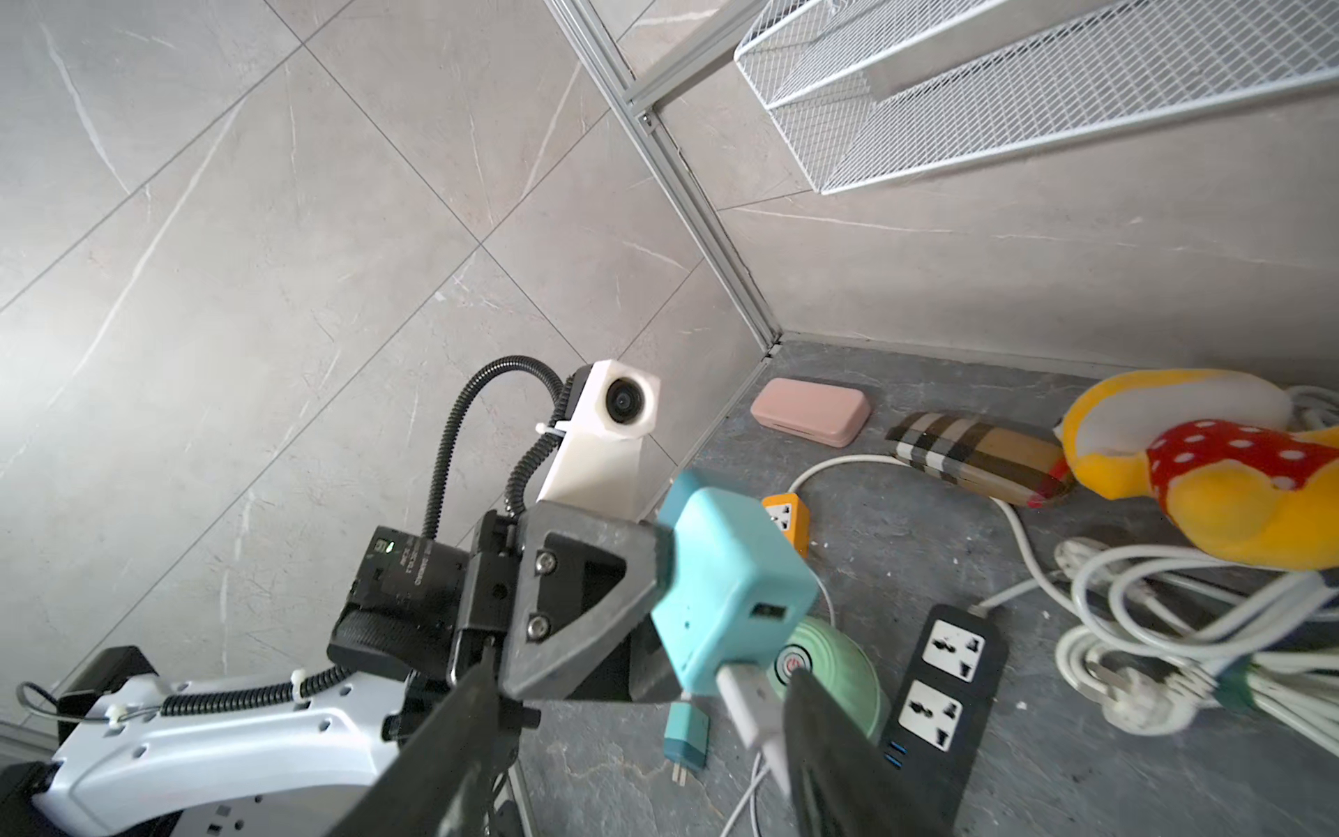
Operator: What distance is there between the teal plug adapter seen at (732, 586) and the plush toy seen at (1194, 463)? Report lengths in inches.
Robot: About 13.8 inches
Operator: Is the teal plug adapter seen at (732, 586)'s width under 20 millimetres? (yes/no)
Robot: No
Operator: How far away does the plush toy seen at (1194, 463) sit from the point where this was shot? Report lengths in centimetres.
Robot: About 27.8 centimetres
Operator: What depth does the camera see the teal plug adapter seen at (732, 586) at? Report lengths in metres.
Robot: About 0.111 metres
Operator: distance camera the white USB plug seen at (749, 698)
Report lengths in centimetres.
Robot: About 11.0 centimetres
